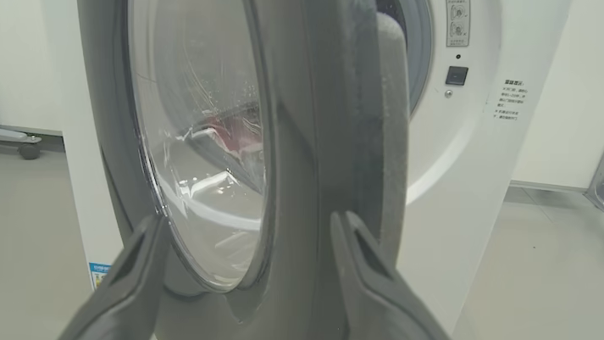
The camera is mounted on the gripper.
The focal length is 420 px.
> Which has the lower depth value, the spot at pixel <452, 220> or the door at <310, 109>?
The door at <310, 109>.
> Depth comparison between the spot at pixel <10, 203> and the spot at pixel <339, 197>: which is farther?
The spot at pixel <10, 203>.
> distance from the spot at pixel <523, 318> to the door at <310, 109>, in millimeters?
Roughly 902 mm.
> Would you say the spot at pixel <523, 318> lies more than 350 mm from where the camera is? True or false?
True.
